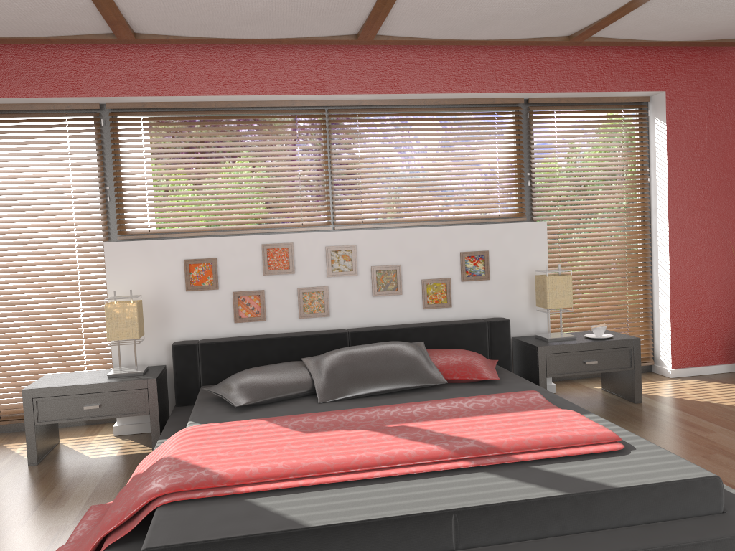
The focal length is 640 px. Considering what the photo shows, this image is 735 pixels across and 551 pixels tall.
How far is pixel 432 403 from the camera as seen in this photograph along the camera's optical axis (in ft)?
9.87

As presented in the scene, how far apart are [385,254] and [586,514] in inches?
95.9

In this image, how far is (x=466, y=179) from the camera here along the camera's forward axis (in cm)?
456

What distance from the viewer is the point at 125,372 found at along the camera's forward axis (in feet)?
12.0

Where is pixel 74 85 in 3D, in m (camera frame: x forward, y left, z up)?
(3.91, 1.80, 1.17)

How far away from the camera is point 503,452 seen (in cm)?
233

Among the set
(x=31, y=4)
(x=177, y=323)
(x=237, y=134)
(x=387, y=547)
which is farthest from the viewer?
(x=237, y=134)

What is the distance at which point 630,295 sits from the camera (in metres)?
4.90

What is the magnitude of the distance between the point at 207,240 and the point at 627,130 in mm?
3173

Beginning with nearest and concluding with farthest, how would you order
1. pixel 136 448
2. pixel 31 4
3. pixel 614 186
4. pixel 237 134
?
pixel 31 4
pixel 136 448
pixel 237 134
pixel 614 186

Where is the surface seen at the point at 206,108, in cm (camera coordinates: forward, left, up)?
(425, 108, 112)

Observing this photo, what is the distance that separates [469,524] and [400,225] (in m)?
2.77

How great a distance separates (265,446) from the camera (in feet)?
8.10

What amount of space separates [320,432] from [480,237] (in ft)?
6.91

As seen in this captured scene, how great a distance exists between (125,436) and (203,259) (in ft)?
3.91

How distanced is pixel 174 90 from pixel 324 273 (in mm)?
1492

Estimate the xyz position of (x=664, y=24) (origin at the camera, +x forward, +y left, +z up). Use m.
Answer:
(3.82, -1.78, 1.51)

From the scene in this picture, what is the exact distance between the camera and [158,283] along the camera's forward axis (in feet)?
13.0

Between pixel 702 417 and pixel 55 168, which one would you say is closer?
pixel 702 417

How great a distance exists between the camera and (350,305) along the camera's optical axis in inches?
165

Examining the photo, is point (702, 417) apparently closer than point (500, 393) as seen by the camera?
No

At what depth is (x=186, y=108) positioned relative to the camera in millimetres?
4234
